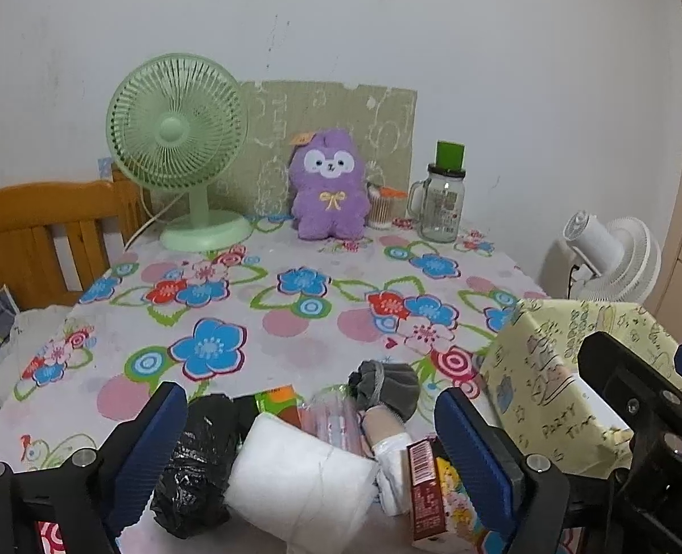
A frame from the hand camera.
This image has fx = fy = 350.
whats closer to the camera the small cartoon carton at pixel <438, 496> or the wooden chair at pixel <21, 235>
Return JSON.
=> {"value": "small cartoon carton"}
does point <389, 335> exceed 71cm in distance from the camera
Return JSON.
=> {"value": false}
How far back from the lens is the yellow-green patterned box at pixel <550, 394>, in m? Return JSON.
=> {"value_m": 0.201}
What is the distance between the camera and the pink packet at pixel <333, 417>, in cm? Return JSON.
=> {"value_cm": 26.2}
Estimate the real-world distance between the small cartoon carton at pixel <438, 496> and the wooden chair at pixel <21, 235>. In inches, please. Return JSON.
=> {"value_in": 38.5}
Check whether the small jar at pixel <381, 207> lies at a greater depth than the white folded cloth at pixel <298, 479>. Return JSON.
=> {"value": true}
